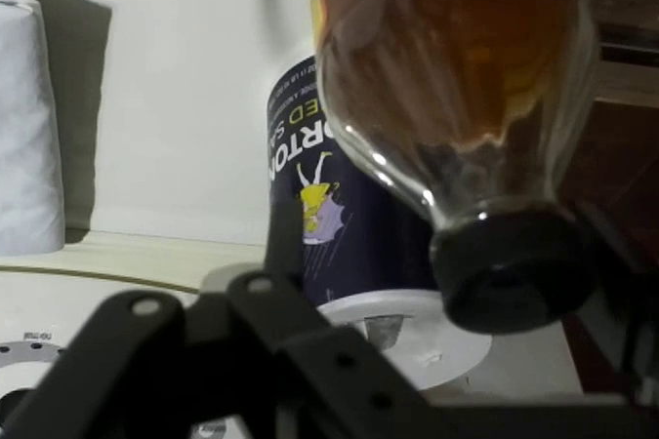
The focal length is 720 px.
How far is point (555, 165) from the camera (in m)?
0.150
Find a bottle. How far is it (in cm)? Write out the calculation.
Position in the image: (455, 40)
Edge pixels: (318, 74), (595, 47)
Apparent span = √((595 − 318)² + (74 − 47)²) = 278 px
Physical span ≈ 6.5 cm
Distance from the camera = focal length × physical span / apparent span = 720 × 6.5 / 278 = 16.8 cm
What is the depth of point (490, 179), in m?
0.144
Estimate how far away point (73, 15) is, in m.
0.313
